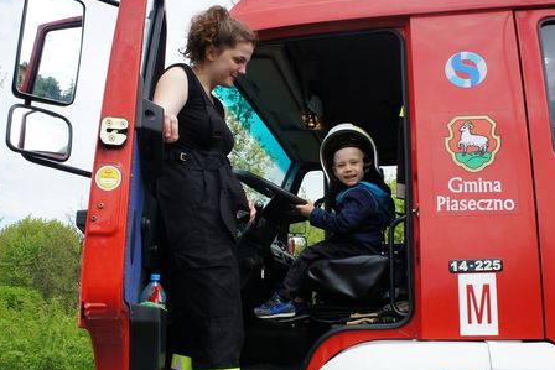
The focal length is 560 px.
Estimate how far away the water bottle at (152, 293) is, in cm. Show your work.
Edges: (153, 273), (153, 306)
Actual size ≈ 11.5 cm
Size in the image = 306 - 273 = 33 px
Depth = focal length × actual size / size in the image = 560 × 11.5 / 33 = 195.2 cm
